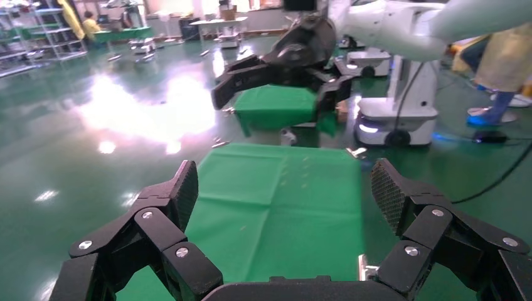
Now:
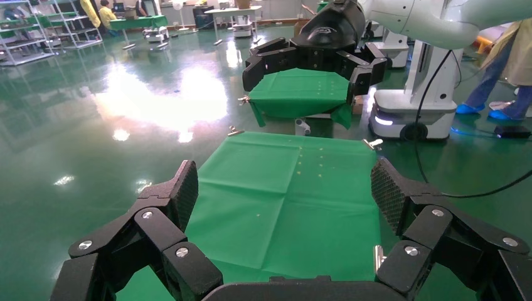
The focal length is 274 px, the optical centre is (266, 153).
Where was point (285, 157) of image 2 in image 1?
[270, 167]
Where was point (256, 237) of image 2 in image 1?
[241, 250]
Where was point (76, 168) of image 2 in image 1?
[60, 182]
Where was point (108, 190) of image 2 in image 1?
[92, 205]
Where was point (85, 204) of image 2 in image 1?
[68, 220]
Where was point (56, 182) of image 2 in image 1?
[39, 197]
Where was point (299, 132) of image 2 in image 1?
[284, 141]
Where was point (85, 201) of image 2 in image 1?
[68, 217]
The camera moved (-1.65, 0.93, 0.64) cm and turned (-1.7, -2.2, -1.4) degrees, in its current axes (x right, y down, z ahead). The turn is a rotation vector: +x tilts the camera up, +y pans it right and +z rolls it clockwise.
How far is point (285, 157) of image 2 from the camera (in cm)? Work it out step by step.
Match in image 1: (270, 167)
Lens distortion: small
Without the rotation = (270, 167) rotated by (1.7, 2.2, 1.4) degrees = (280, 159)
Shift in x = 280 − 285 = -5 px, too small to triangulate
Depth ≈ 94.4 cm
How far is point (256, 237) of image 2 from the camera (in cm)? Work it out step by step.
Match in image 1: (241, 250)
Lens distortion: small
Without the rotation = (241, 250) rotated by (1.7, 2.2, 1.4) degrees = (250, 240)
Shift in x = 250 − 256 = -6 px, too small to triangulate
Depth ≈ 66.4 cm
